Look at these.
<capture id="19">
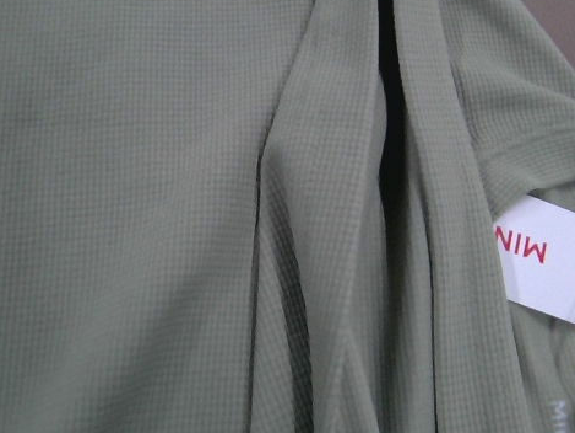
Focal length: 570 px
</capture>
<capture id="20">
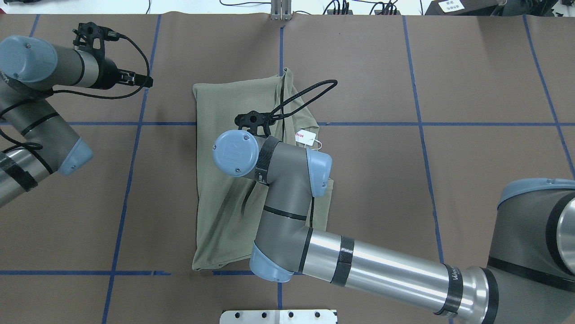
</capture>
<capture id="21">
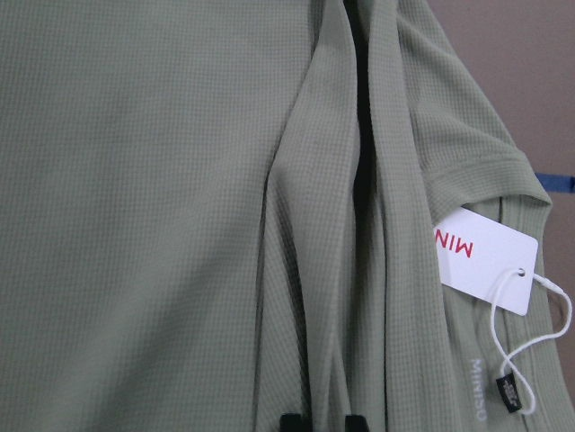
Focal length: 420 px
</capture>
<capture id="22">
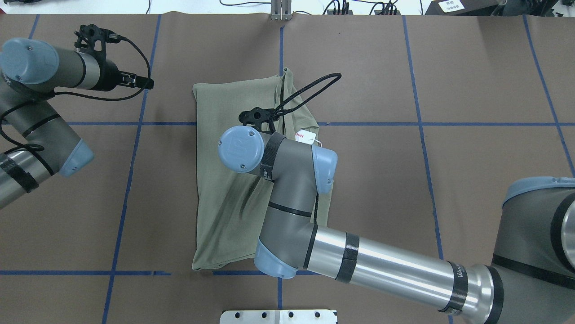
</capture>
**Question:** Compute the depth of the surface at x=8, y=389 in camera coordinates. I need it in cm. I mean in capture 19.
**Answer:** 15.8 cm

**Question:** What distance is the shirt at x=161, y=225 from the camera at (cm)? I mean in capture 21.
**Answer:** 17.8 cm

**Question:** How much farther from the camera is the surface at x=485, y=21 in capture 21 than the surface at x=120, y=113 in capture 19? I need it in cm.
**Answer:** 5.5 cm

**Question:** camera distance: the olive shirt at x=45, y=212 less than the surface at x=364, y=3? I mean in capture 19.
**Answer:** Yes

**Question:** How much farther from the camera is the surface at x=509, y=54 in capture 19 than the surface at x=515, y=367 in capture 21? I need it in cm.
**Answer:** 4.7 cm

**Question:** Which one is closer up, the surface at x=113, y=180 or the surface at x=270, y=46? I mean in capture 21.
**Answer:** The surface at x=113, y=180

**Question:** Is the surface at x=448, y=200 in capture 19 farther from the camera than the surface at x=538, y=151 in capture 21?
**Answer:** No

